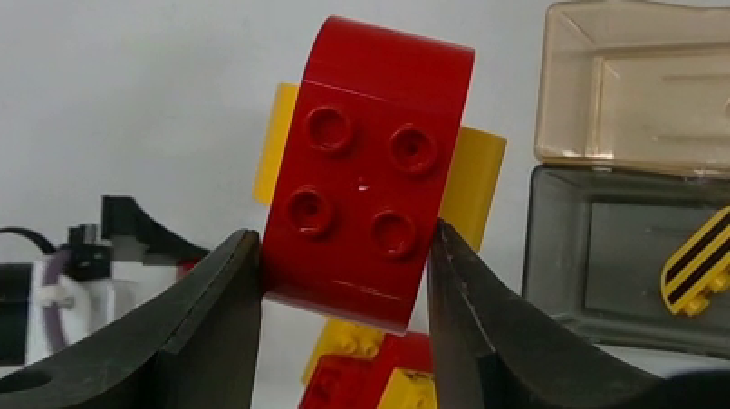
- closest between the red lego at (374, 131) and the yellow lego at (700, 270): The red lego
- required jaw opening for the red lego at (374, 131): 3.1 centimeters
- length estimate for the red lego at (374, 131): 5.8 centimeters
